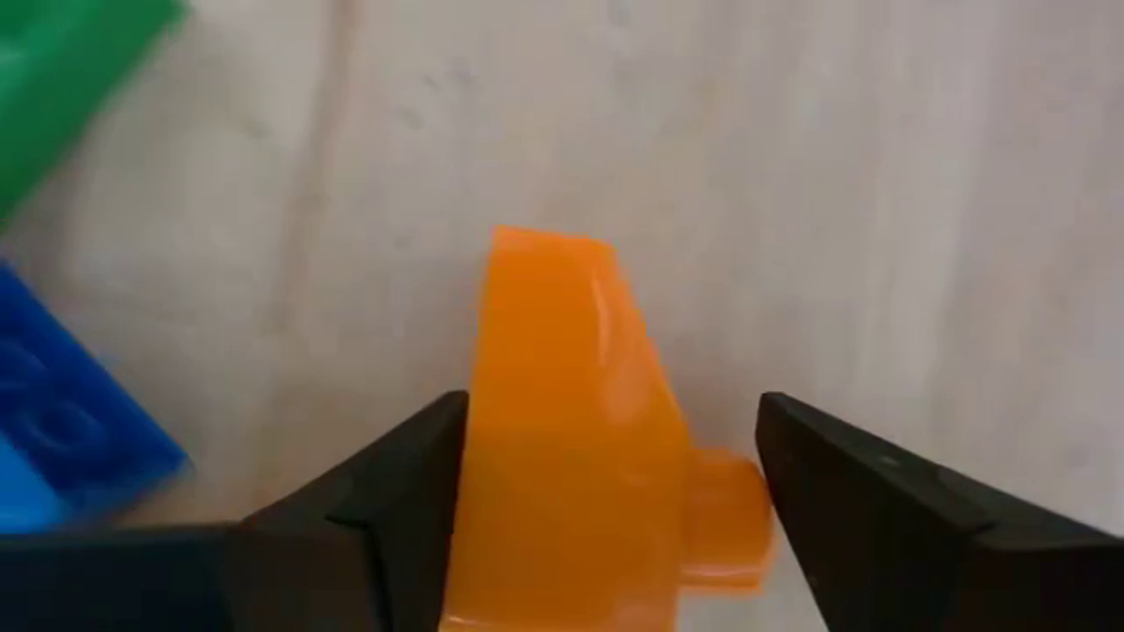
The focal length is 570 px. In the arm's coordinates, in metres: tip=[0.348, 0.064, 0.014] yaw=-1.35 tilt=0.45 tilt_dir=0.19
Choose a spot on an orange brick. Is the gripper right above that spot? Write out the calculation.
Orange brick: at (571, 438)
Where the gripper would land: (620, 416)
Error right in the picture ≈ -0.010 m
Error up in the picture ≈ -0.002 m
Picture right, in the arm's axes = (cos(yaw), sin(yaw)) = (cos(-1.35), sin(-1.35)) = (0.219, -0.976)
Picture up, in the arm's axes = (-sin(yaw), cos(yaw)) = (0.976, 0.219)
Move = error right * picture right + error up * picture up = -0.010 * (0.219, -0.976) + (-0.002) * (0.976, 0.219) = (-0.004, 0.009) m
Goal = tip + move = (0.348, 0.064) + (-0.004, 0.009) = (0.344, 0.073) m
Length of the move = sqrt((-0.004)^2 + 0.009^2) = 0.010 m
Lined up (within 0.02 m)? 0.010 < 0.02, so yes
